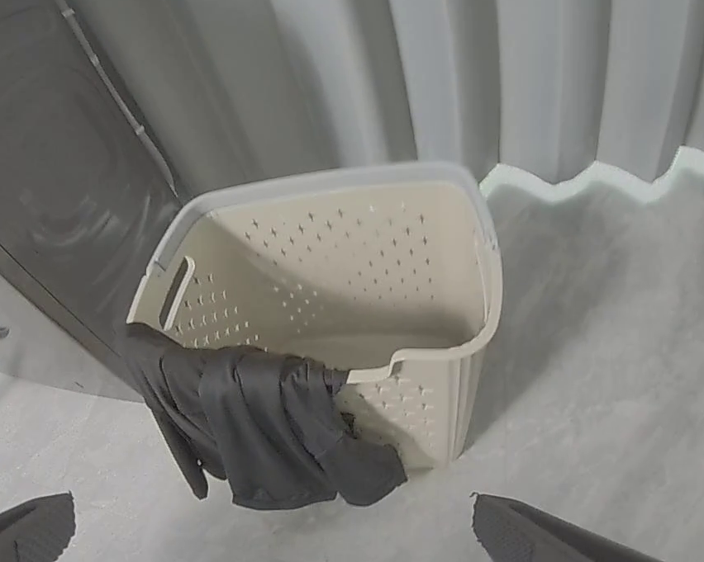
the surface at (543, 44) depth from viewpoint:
67.7 cm
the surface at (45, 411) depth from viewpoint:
81.3 cm
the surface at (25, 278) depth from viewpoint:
48.1 cm
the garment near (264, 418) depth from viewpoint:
39.4 cm
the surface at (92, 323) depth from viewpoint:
60.1 cm
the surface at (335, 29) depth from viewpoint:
69.3 cm
